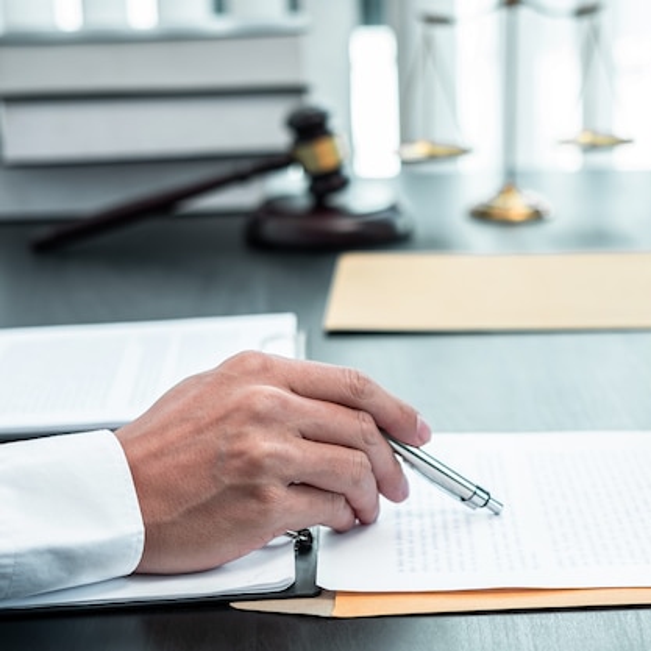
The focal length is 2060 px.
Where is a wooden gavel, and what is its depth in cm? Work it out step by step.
Position in the image: (303, 153)
Edge pixels: (32, 244), (337, 147)
Span in pixels = √((337 - 32)² + (244 - 147)²) = 320 px
Actual span ≈ 22.2 cm
Depth = focal length × actual span / span in pixels = 2060 × 22.2 / 320 = 142.9 cm
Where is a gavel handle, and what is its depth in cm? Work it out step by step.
Position in the image: (153, 205)
Edge pixels: (32, 245), (291, 155)
Span in pixels = √((291 - 32)² + (245 - 155)²) = 274 px
Actual span ≈ 19.1 cm
Depth = focal length × actual span / span in pixels = 2060 × 19.1 / 274 = 143.6 cm
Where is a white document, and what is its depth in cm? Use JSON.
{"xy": [589, 517], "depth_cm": 95.7}
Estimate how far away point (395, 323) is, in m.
1.25
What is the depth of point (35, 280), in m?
1.36
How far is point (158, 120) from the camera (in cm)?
150.0
